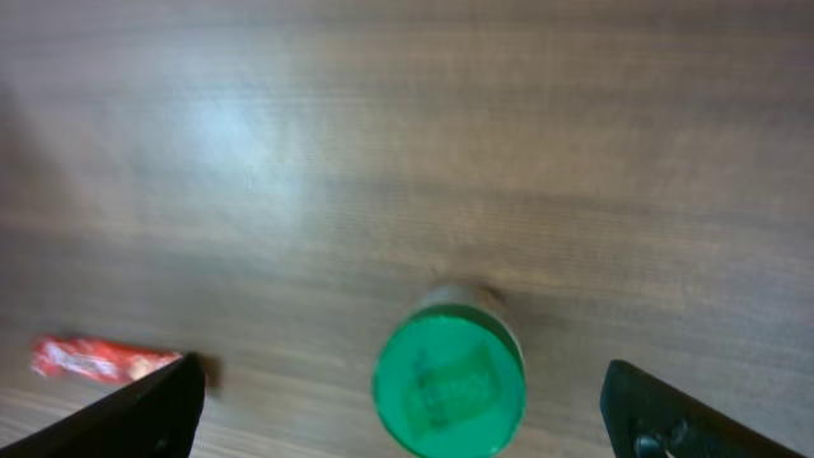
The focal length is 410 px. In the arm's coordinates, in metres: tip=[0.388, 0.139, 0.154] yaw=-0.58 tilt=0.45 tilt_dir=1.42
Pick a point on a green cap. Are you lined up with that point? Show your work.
Green cap: at (448, 377)
Where the gripper would land: (436, 316)
Offset right in the picture ≈ 0.004 m
Offset up in the picture ≈ -0.022 m
Picture right, in the arm's axes = (cos(yaw), sin(yaw)) = (cos(-0.58), sin(-0.58)) = (0.836, -0.548)
Picture up, in the arm's axes = (-sin(yaw), cos(yaw)) = (0.548, 0.836)
Move = offset right × picture right + offset up × picture up = 0.004 × (0.836, -0.548) + (-0.022) × (0.548, 0.836) = (-0.009, -0.021) m
Goal = tip + move = (0.388, 0.139) + (-0.009, -0.021) = (0.379, 0.118) m
Distance to move = √((-0.009)² + (-0.021)²) = 0.023 m
Lined up (within 0.02 m)? 0.023 ≥ 0.02, so no
